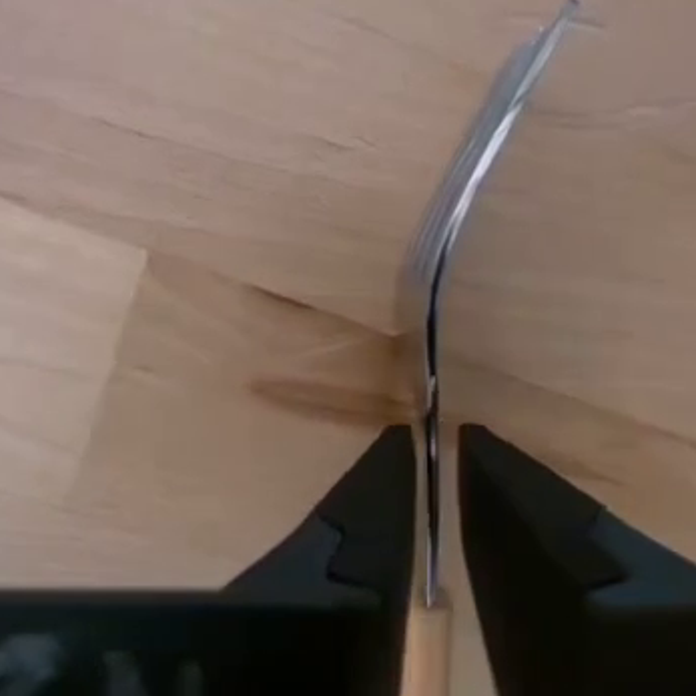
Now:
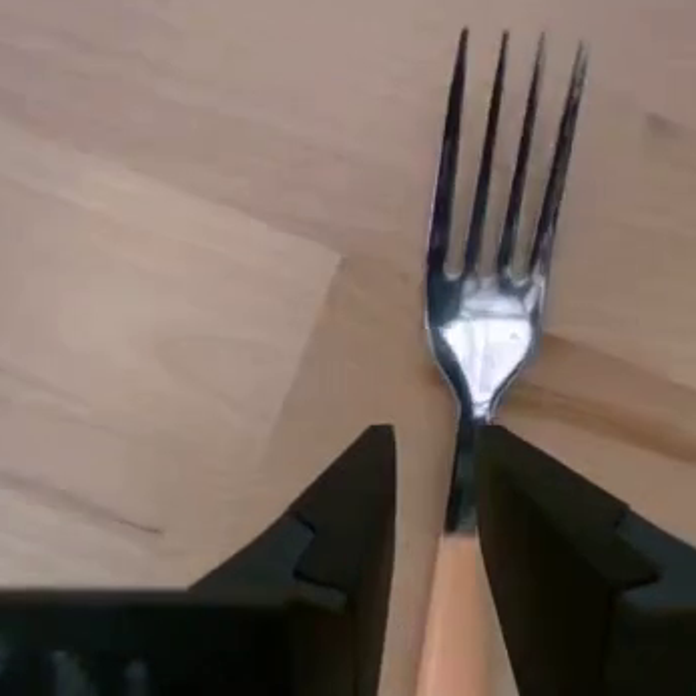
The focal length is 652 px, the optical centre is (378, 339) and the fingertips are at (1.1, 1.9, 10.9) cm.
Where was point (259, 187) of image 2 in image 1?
[39, 176]
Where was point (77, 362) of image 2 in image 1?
out of view
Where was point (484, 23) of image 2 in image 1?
out of view
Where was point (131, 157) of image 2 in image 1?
out of view
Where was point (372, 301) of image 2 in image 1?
[184, 308]
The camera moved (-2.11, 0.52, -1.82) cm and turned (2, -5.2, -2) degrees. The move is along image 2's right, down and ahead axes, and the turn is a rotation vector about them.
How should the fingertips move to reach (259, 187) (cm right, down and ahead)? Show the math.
Same point in image 1: (39, 176)
Lens distortion: small
With the camera's turn undone = (39, 176) rotated by (-2, 5.2, 2) degrees = (118, 196)
Parallax in x = 118 − 259 = -141 px
Pixels from centre = 118 − 378 = -260 px
Depth = (focal length × move right − pixels from centre × move ahead) ÷ parallax = (652 × (-2.11) − (-260) × (-1.82)) ÷ (-141) = (-1375.72 − 473.2) ÷ (-141) = -1848.92 ÷ (-141) = 13.1 cm
Right of the camera = (x − centre x) × depth ÷ focal length = (259 − 378) × 13.1 ÷ 652 = -2.4 cm
Down from the camera = (y − centre y) × depth ÷ focal length = (187 − 339) × 13.1 ÷ 652 = -3.1 cm
From the fingertips = (right, down, depth) − fingertips = (-2.4, -3.1, 13.1) − (1.1, 1.9, 10.9) = (-3.5, -5.0, 2.2) cm
Is that point where the fingertips would close? no
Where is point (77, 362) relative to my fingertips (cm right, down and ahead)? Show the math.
Same point in image 1: out of view, so can't triangulate
Depth ≈ 13.2 cm
Right of the camera = (x − centre x) × depth ÷ focal length = (77 − 378) × 13.2 ÷ 652 = -6.1 cm
Down from the camera = (y − centre y) × depth ÷ focal length = (362 − 339) × 13.2 ÷ 652 = 0.5 cm
From the fingertips = (right, down, depth) − fingertips = (-6.1, 0.5, 13.2) − (1.1, 1.9, 10.9) = (-7.2, -1.4, 2.3) cm
Is that point where the fingertips would close? no
